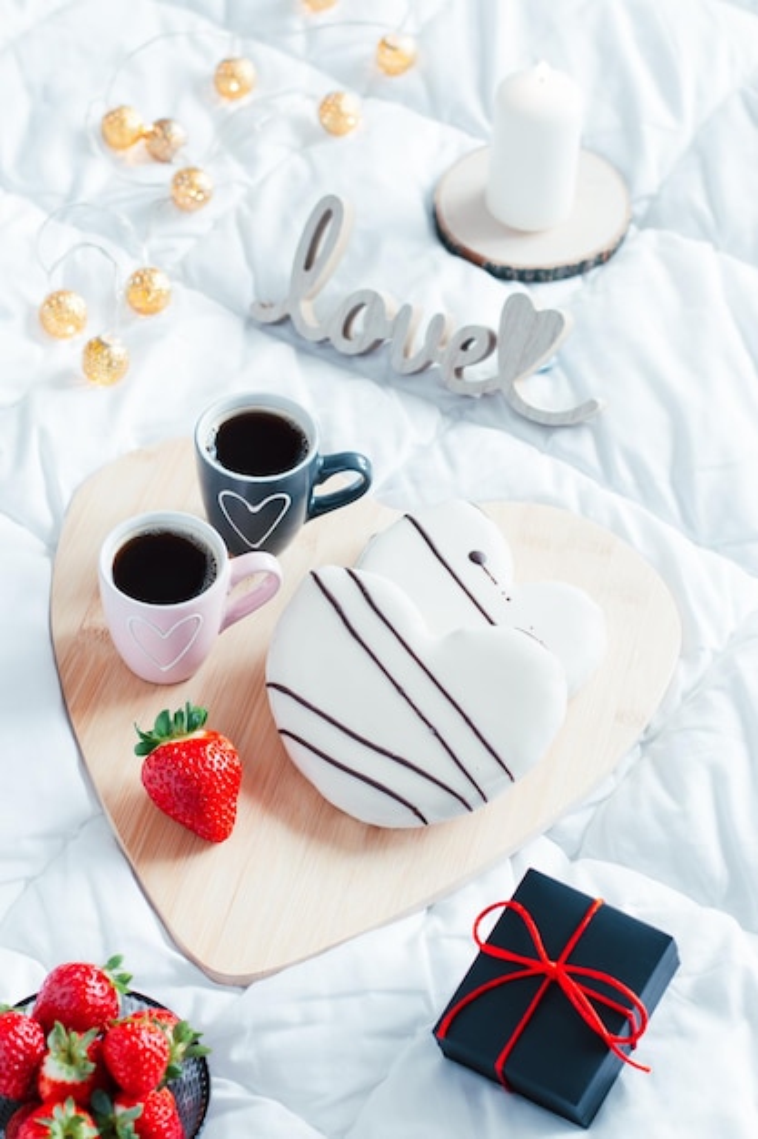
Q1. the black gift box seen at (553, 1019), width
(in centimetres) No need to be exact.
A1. For the black gift box seen at (553, 1019), the width is 9 cm.

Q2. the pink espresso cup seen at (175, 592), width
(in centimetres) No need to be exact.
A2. For the pink espresso cup seen at (175, 592), the width is 8 cm.

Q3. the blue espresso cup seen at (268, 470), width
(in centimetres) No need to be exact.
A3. For the blue espresso cup seen at (268, 470), the width is 8 cm.

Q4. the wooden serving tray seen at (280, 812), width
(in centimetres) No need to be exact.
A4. For the wooden serving tray seen at (280, 812), the width is 27 cm.

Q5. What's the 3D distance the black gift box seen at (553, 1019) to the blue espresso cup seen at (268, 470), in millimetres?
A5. The Euclidean distance from the black gift box seen at (553, 1019) to the blue espresso cup seen at (268, 470) measures 308 mm.

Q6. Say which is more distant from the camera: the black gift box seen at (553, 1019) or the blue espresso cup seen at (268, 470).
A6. Between the black gift box seen at (553, 1019) and the blue espresso cup seen at (268, 470), the one lying at greater depth is the blue espresso cup.

